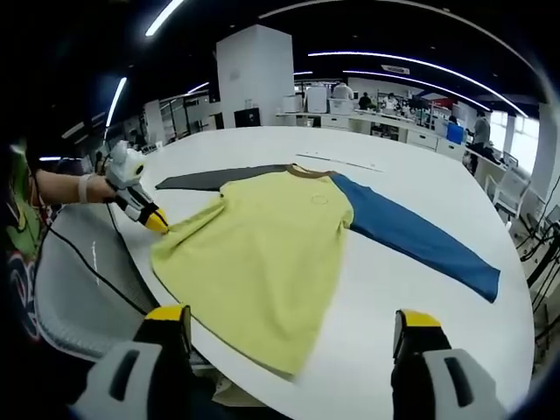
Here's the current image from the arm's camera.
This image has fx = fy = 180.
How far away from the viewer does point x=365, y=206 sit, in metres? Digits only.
0.325
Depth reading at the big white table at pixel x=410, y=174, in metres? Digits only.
0.464
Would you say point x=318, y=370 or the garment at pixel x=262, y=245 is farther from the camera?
garment at pixel x=262, y=245
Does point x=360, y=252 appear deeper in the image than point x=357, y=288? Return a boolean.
True
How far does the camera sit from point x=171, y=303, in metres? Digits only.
0.187
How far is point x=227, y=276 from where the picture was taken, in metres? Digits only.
0.222
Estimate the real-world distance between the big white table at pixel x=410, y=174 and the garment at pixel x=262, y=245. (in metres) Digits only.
0.490
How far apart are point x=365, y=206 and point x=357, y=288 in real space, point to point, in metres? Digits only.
0.178
